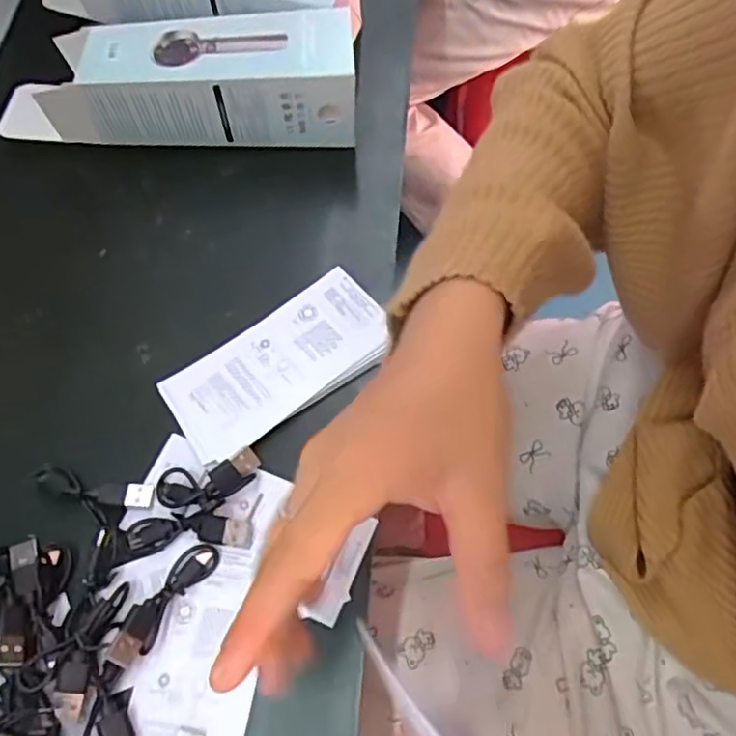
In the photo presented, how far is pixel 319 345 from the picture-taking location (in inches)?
14.26

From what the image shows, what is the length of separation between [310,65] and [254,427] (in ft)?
0.693

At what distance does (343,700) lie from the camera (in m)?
0.291

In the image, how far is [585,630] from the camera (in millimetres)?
409

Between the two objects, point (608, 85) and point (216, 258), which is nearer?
point (608, 85)

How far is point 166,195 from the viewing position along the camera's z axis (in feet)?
1.376

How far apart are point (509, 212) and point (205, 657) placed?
0.806ft

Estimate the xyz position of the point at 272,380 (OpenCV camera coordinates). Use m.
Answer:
(-0.052, 0.007, 0.356)

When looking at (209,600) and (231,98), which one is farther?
(231,98)

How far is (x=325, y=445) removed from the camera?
0.757 ft

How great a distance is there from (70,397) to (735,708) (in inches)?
16.85

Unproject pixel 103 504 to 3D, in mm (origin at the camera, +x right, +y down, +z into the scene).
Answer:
(-132, 68, 326)

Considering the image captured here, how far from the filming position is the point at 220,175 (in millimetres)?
421

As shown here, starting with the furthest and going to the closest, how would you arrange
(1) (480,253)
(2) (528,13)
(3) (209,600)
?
(2) (528,13) → (3) (209,600) → (1) (480,253)

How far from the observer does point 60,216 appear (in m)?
0.407

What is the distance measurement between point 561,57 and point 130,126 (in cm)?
25.9

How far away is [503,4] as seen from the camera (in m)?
0.810

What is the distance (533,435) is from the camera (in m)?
0.494

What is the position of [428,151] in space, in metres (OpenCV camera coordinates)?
(0.089, -0.321, 0.968)

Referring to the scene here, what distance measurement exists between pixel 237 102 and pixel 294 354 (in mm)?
157

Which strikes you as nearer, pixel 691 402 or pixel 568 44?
pixel 568 44

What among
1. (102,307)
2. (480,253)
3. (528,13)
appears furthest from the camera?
(528,13)

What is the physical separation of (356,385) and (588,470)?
191mm
